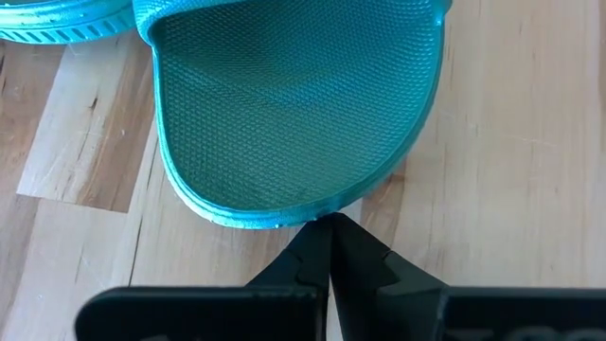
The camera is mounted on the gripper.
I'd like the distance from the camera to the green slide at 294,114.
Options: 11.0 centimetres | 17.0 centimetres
11.0 centimetres
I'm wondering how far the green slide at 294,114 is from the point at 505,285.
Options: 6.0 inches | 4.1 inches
4.1 inches
